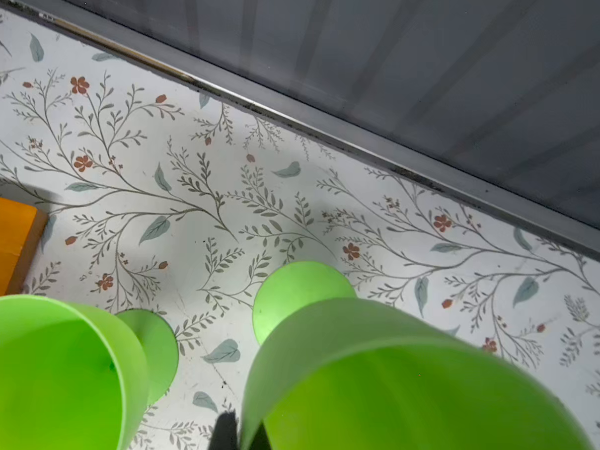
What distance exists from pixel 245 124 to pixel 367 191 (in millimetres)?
132

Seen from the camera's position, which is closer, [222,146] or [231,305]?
[231,305]

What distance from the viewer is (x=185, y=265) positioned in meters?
0.284

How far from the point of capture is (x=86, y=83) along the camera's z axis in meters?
0.300

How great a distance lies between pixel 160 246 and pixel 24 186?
13.4 centimetres

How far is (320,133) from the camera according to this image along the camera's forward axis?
0.356 meters

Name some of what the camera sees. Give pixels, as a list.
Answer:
- green wine glass [426, 415]

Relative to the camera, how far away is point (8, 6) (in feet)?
1.009

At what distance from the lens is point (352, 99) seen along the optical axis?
34.6 cm

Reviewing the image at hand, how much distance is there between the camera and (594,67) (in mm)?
257

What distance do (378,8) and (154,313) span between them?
0.914 ft

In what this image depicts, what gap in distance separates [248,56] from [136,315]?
0.255m

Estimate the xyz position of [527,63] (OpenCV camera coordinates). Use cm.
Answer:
(15.2, -10.3, 26.7)

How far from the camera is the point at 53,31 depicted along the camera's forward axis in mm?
305

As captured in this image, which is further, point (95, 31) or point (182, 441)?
point (95, 31)

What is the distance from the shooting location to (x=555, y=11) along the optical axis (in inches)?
9.14

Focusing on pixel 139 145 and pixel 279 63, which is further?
pixel 279 63

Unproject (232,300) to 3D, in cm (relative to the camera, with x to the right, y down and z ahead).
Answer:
(-6.1, 6.3, 28.6)
